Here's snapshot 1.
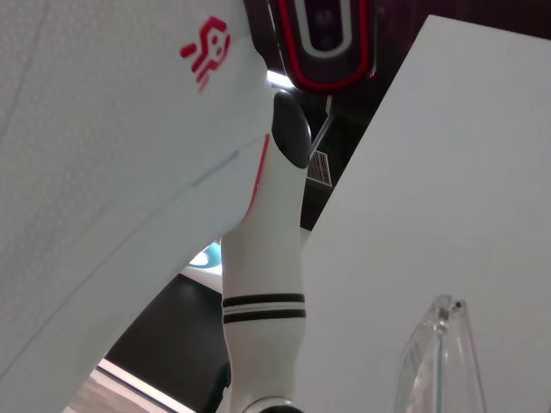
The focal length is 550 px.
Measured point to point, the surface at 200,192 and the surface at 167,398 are 360.3 cm apart.
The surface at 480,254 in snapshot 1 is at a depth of 77.3 cm.
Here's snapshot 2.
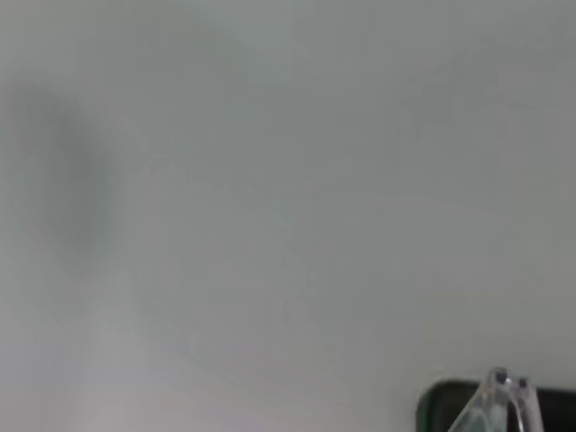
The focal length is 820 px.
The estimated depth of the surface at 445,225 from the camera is 29.7 cm.
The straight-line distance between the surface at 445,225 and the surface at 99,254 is 12.3 cm.
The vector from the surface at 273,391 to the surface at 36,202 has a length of 10.6 cm.
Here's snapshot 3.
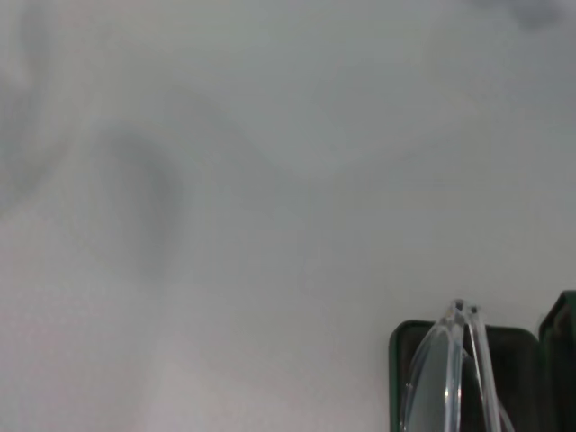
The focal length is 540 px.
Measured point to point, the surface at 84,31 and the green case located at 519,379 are 30.2 cm apart.
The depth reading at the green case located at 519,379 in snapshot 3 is 24.5 cm.
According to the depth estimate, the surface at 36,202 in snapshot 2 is 28.8 cm from the camera.
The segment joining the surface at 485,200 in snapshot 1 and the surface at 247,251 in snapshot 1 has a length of 50.8 cm.
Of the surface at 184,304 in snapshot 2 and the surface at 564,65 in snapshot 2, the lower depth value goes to the surface at 184,304 in snapshot 2.
